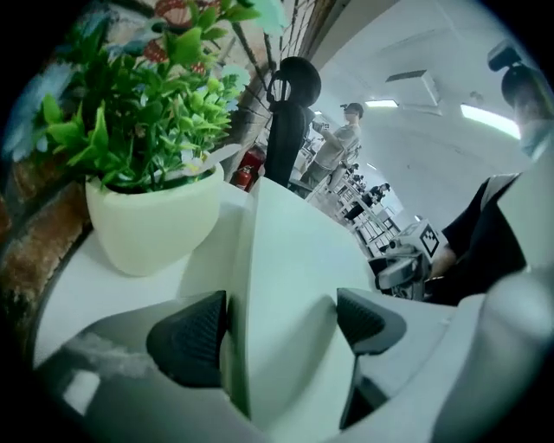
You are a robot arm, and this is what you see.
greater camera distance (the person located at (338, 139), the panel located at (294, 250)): person
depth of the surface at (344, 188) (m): 4.63
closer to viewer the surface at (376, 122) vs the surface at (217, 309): surface at (217, 309)
